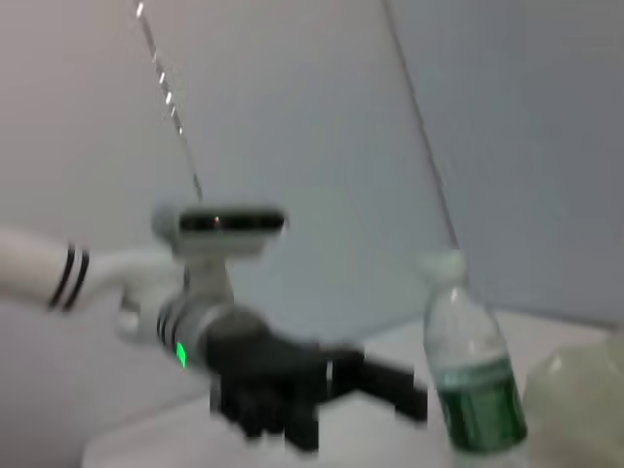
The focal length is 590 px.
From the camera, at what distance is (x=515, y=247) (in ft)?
2.604

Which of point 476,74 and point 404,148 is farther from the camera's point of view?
point 404,148

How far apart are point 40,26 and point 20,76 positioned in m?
0.071

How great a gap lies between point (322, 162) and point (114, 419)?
453mm

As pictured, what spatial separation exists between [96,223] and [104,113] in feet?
0.490

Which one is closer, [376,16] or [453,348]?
[453,348]

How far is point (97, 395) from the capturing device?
774 mm

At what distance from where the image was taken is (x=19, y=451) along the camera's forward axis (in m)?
0.745

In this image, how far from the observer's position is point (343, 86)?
880mm

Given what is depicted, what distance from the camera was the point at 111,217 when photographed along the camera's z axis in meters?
0.777

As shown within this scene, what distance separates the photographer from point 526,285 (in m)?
0.797

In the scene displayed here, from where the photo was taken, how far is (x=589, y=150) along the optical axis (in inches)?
25.08

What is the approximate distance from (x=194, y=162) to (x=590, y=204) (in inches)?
19.97

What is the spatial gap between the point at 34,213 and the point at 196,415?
326 millimetres

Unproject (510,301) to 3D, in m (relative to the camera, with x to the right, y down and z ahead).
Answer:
(0.272, 0.094, 0.842)

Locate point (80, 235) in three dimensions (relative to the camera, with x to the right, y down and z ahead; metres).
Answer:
(-0.305, 0.000, 0.763)

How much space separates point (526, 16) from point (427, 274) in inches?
15.36

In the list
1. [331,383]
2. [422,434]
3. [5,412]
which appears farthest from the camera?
[5,412]

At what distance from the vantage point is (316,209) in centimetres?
86.3

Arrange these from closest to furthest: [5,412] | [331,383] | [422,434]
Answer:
[331,383]
[422,434]
[5,412]

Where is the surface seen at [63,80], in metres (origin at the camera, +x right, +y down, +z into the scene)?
(-0.333, -0.203, 0.779)

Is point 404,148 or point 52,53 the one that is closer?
point 52,53

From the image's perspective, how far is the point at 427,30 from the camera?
2.726ft
